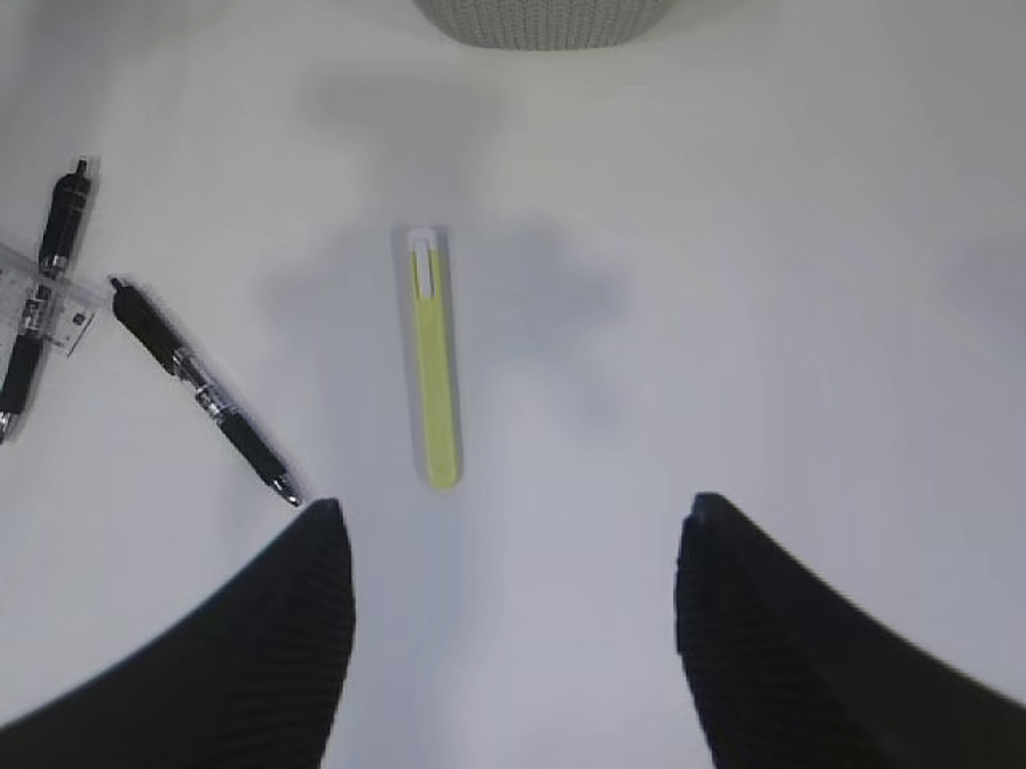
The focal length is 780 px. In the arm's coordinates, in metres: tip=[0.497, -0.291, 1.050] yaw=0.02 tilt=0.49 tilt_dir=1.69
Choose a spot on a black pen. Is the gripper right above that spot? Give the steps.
Black pen: pixel (133, 308)
Where the gripper would land: (527, 436)
Error right in the picture ≈ -0.193 m
Error up in the picture ≈ 0.065 m
Picture right, in the arm's axes = (cos(yaw), sin(yaw)) = (cos(0.02), sin(0.02)) = (1.000, 0.020)
Picture up, in the arm's axes = (-sin(yaw), cos(yaw)) = (-0.020, 1.000)
Move = error right × picture right + error up × picture up = -0.193 × (1.000, 0.020) + 0.065 × (-0.020, 1.000) = (-0.194, 0.061) m
New position = tip + move = (0.497, -0.291) + (-0.194, 0.061) = (0.303, -0.230) m
Length of the move = √((-0.194)² + 0.061²) = 0.203 m
Lined up (within 0.02 m)? 0.203 ≥ 0.02, so no
